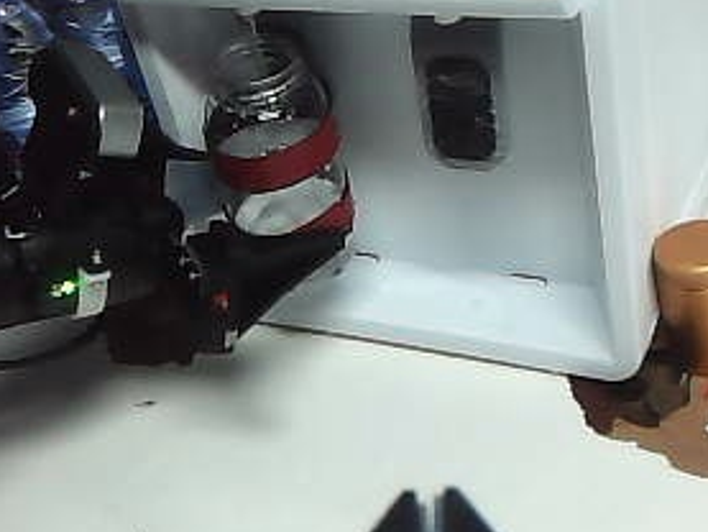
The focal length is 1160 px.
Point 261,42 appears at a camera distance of 546 mm.
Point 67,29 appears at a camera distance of 856 mm.
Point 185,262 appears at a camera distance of 529 mm.
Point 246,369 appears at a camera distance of 656 mm.
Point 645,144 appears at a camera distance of 533 mm.
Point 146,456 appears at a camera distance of 619 mm.
